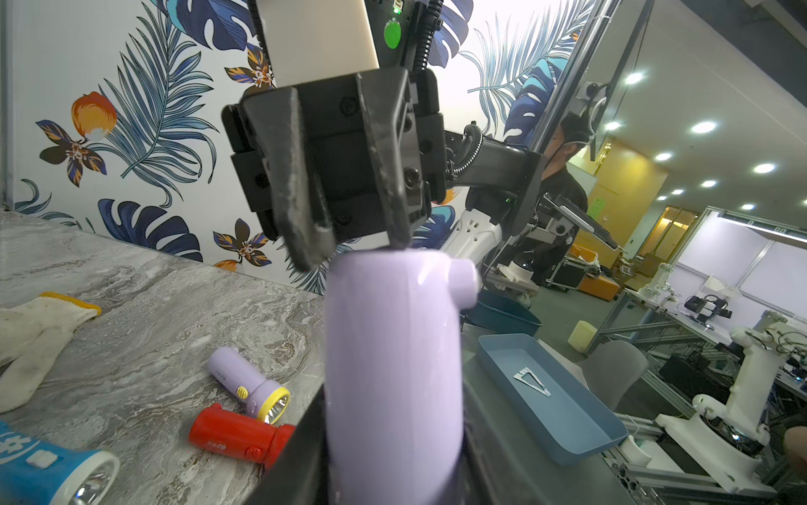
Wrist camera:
What's the real length of the rounded lug at column 463, row 280, longest dimension (millimeters)? 14
Camera-to-rounded lug at column 463, row 280 range (millimeters)? 79
